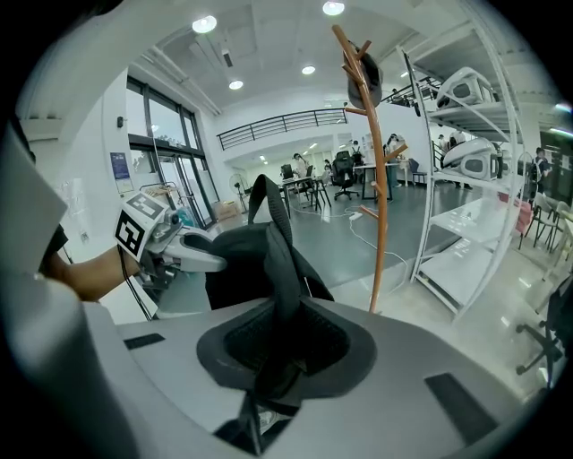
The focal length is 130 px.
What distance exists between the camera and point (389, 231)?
58.46 inches

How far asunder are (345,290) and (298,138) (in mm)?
6118

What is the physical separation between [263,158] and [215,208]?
3.087 m

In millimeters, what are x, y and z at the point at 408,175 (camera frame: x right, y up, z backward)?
(3441, 1577, -2979)

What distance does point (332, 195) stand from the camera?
3668mm

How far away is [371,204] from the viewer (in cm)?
247.2

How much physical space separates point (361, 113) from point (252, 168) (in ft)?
20.389

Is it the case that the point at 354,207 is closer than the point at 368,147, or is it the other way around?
the point at 354,207

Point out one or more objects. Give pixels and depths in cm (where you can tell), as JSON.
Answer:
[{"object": "bag", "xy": [235, 269]}, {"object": "coat rack", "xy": [378, 188], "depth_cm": 39.9}]

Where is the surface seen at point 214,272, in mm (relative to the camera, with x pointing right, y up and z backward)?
(-123, -69, -201)

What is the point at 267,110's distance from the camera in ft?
15.331

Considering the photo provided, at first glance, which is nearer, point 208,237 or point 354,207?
point 208,237

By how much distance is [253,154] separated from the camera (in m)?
5.479

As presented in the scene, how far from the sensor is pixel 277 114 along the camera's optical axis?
15.619 ft

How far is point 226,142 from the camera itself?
518.4 cm

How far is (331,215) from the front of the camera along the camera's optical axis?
2.460m

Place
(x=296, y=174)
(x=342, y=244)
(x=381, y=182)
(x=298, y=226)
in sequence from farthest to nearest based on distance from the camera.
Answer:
(x=296, y=174)
(x=298, y=226)
(x=342, y=244)
(x=381, y=182)

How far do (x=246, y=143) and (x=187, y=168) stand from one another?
2937mm
